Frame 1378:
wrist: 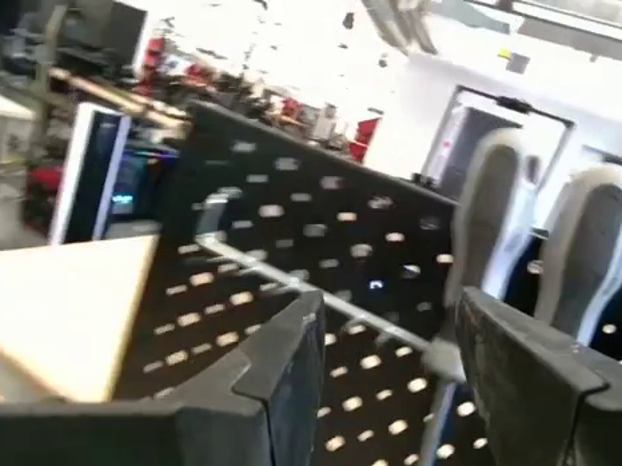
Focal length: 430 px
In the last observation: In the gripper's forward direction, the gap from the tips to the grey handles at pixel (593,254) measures 5 centimeters.
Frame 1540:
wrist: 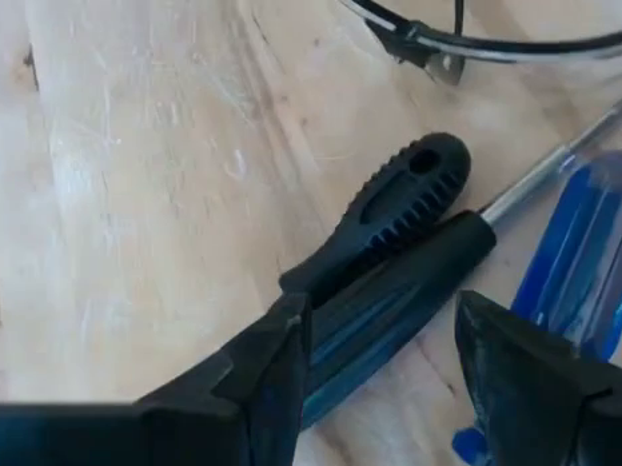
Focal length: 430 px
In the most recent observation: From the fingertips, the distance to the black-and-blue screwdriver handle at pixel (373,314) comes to 3 centimeters.
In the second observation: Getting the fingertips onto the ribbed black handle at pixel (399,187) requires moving 1 centimeter right, 2 centimeters up and 5 centimeters forward.
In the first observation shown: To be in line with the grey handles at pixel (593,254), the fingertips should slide 8 centimeters right.
